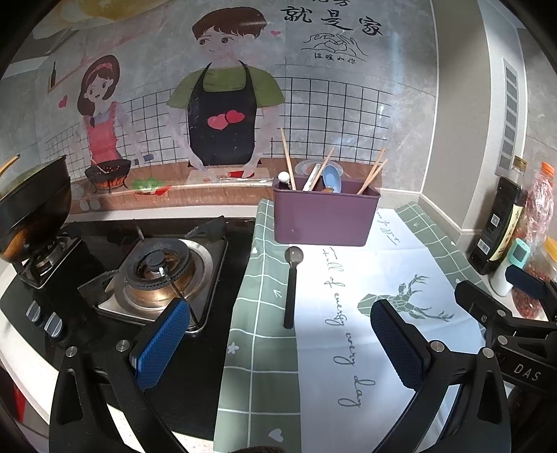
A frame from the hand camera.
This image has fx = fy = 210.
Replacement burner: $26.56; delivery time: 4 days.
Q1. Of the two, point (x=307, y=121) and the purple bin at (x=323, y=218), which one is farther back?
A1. point (x=307, y=121)

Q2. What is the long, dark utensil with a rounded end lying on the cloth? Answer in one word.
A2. spoon

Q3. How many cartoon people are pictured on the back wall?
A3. two people

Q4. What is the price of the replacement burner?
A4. The replacement burner costs $26.56.

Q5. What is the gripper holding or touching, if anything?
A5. nothing

